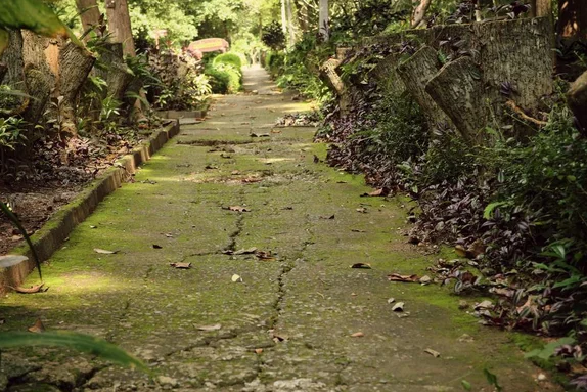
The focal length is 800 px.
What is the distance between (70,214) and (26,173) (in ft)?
5.28

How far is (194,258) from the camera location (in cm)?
492

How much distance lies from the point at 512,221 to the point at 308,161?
197 inches

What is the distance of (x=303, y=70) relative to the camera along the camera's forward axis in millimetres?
22097

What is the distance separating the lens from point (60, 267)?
185 inches

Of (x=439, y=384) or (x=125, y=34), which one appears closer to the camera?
(x=439, y=384)

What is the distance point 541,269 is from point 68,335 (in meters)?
2.56

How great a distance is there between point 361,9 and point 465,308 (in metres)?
12.0

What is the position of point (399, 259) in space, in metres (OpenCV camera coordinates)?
(0.64, 0.38, 4.80)

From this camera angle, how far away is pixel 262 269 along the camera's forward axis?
4.65 m

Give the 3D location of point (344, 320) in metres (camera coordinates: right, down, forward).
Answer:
(0.24, 0.58, 3.71)

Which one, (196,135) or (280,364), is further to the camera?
(196,135)

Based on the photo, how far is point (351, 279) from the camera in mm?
4388

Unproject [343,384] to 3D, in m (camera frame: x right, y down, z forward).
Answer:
(0.19, 0.70, 2.98)

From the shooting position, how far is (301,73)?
22.1 meters

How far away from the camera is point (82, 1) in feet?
47.2

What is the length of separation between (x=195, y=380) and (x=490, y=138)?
112 inches

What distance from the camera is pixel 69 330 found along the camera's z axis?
356 centimetres

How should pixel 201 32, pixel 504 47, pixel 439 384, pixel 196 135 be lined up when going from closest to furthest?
pixel 439 384 < pixel 504 47 < pixel 196 135 < pixel 201 32

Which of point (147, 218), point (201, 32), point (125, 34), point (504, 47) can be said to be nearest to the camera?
point (504, 47)

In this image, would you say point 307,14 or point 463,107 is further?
point 307,14

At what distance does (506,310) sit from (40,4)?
2578mm

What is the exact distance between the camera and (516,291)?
145 inches
